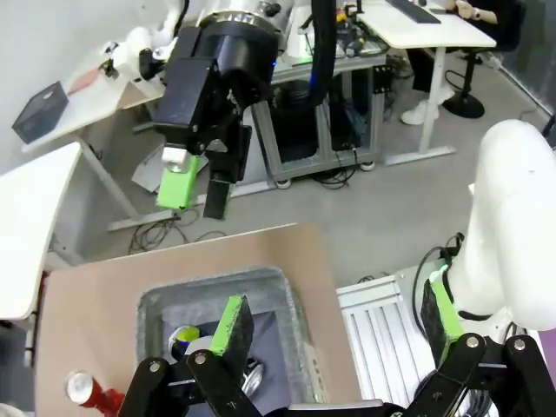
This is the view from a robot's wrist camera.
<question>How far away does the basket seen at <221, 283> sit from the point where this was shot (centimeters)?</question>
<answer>Depth: 43.2 centimeters.</answer>
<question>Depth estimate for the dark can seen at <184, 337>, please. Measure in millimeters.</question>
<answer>It's about 399 millimeters away.</answer>
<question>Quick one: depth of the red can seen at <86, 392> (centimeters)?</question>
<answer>Maybe 30.3 centimeters.</answer>
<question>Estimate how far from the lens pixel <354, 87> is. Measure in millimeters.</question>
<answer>1588 millimeters from the camera.</answer>
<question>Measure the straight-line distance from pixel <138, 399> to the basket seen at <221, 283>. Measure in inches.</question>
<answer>Just about 14.0 inches.</answer>
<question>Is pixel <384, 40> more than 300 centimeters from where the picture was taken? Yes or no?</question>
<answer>No</answer>
